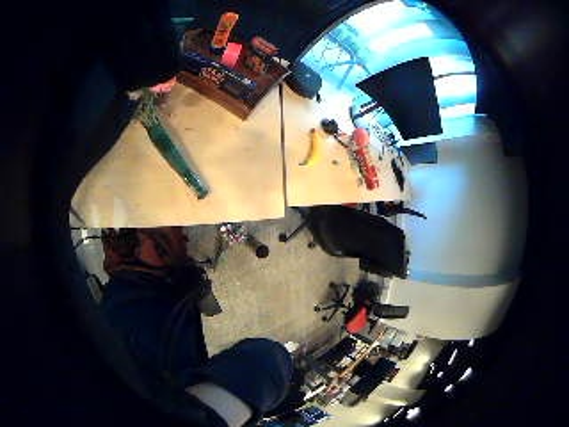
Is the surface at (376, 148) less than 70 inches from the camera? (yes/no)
Yes.

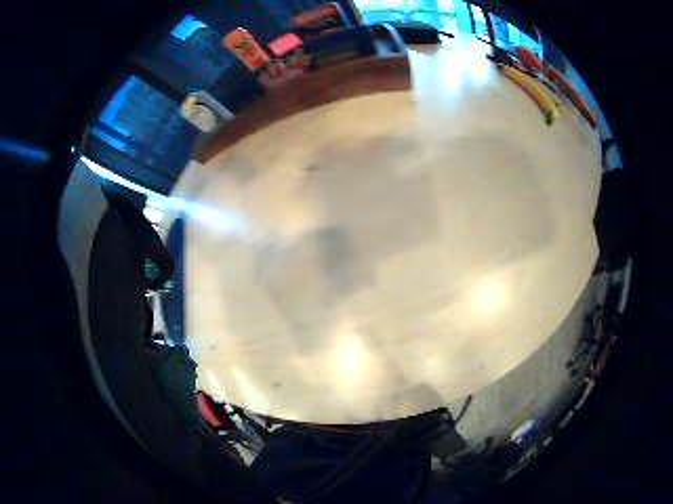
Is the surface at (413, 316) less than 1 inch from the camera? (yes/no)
No.

